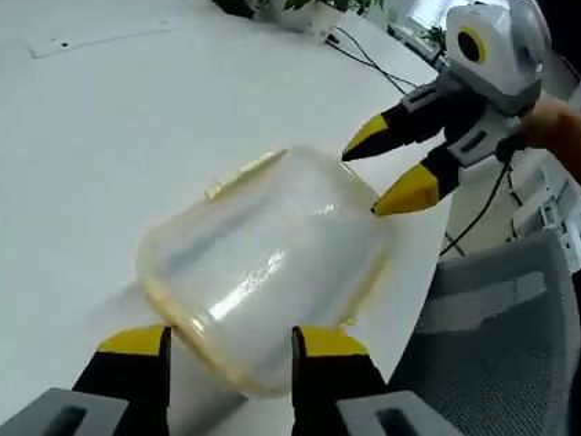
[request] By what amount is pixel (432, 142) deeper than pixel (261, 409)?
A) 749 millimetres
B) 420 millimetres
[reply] B
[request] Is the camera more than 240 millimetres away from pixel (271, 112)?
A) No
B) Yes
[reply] B
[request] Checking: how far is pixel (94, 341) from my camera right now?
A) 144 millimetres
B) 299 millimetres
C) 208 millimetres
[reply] A
